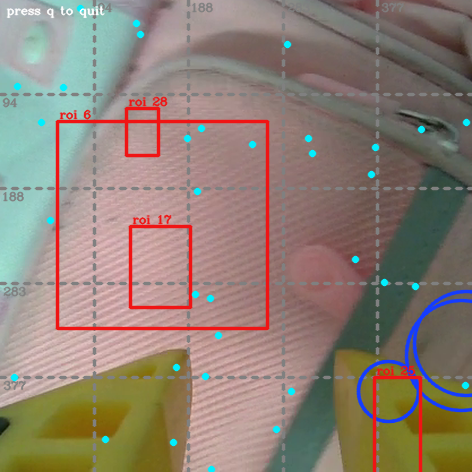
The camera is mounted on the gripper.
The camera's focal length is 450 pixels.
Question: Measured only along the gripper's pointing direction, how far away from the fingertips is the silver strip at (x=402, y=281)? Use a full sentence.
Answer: Only counting the approach direction, the silver strip at (x=402, y=281) is forward of the fingertip plane by 1.0 cm.

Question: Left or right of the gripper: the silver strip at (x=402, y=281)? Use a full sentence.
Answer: With respect to the fingers, the silver strip at (x=402, y=281) is located on the right.

